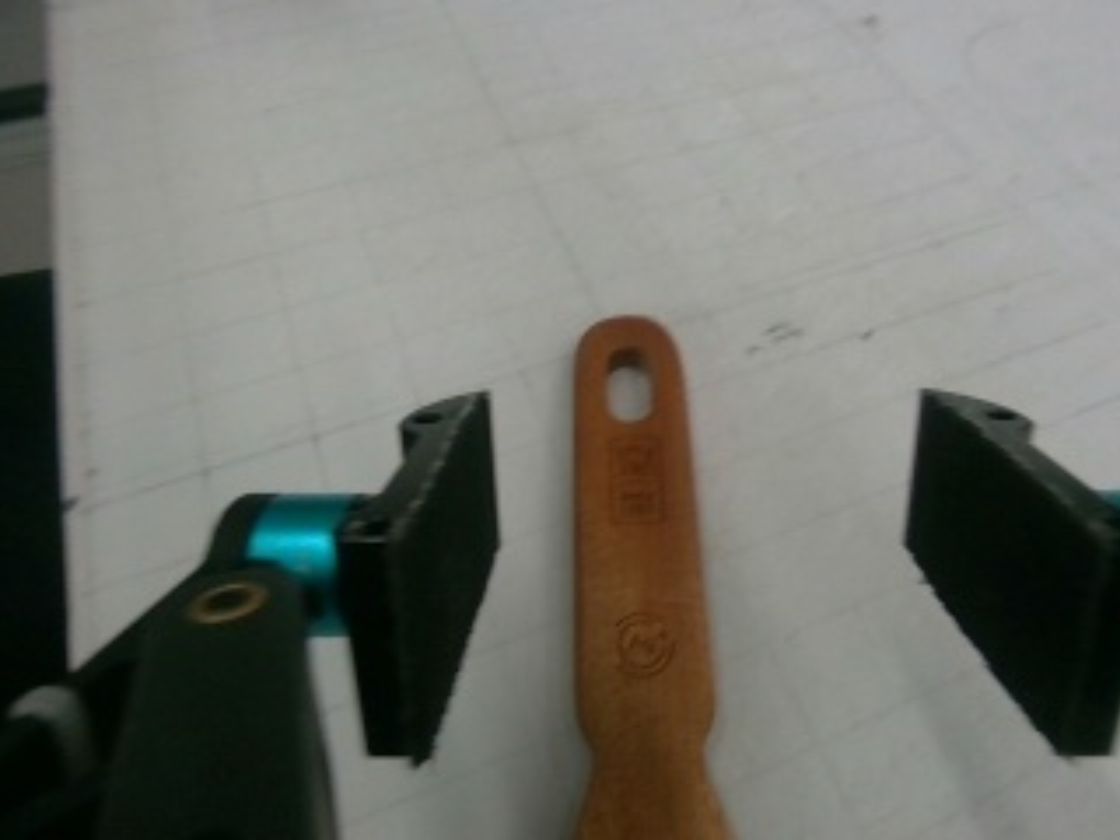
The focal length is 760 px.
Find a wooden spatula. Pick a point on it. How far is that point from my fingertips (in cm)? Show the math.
Where the fingertips would meet: at (686, 463), depth ≈ 11.2 cm
Wooden spatula: at (645, 673), depth ≈ 13.2 cm
Forward = object depth − fingertip depth = 13.2 − 11.2 = 2.0 cm
Right of the fingertips ≈ -0.5 cm
Down from the fingertips ≈ 3.8 cm
Total distance = √(forward² + right² + down²) = √(2.0² + (-0.5)² + 3.8²) = 4.3 cm
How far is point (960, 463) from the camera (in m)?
0.089
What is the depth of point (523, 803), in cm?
12.9
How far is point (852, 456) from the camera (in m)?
0.166
